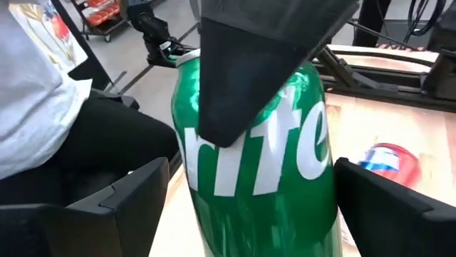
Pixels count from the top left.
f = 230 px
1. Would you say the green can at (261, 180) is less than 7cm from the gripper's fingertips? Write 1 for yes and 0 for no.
1
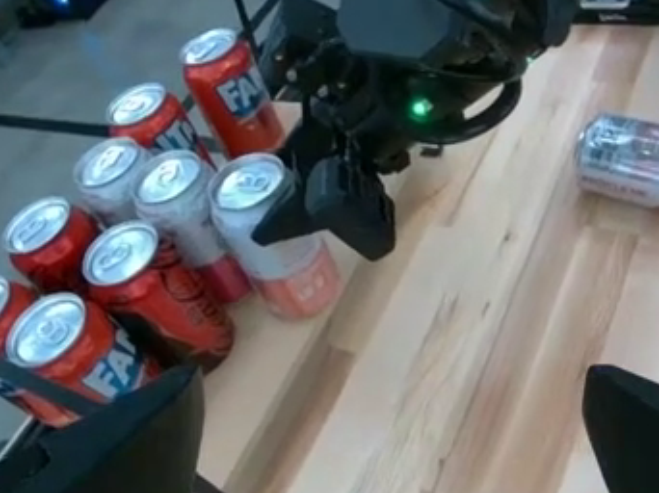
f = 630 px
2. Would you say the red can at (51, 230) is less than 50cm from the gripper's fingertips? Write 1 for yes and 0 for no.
1
